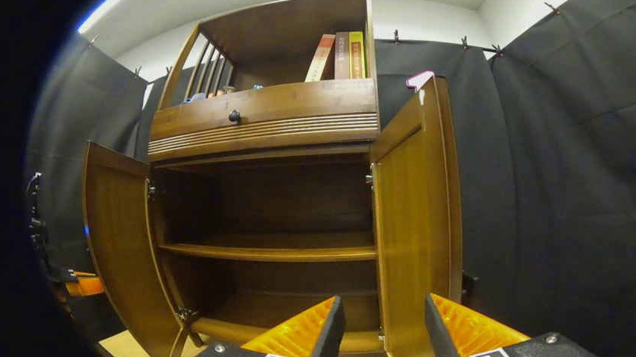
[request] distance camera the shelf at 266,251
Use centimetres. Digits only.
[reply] 51.7
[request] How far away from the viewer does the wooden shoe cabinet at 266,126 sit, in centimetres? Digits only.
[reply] 47.0
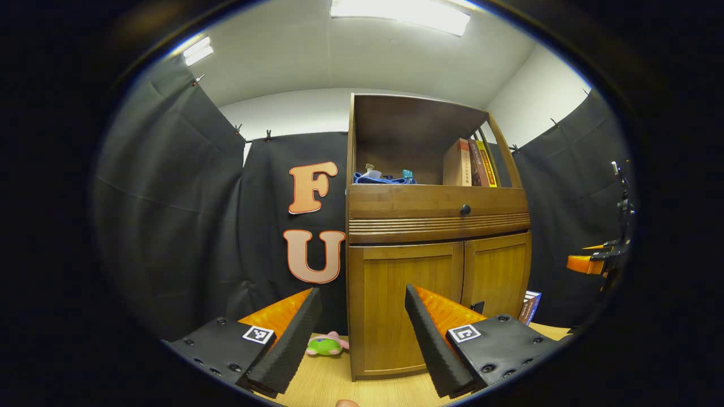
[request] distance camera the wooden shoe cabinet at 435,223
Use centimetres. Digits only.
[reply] 38.3
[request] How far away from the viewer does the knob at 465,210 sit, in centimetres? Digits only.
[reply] 38.2
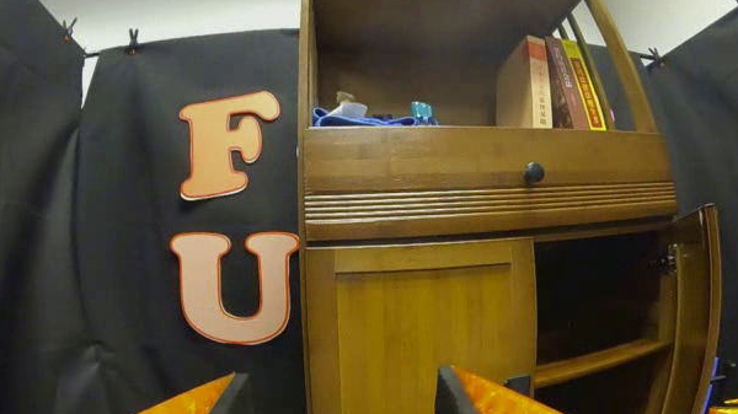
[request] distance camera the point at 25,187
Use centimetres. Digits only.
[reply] 62.0
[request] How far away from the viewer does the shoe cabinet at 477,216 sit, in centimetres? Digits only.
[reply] 44.6
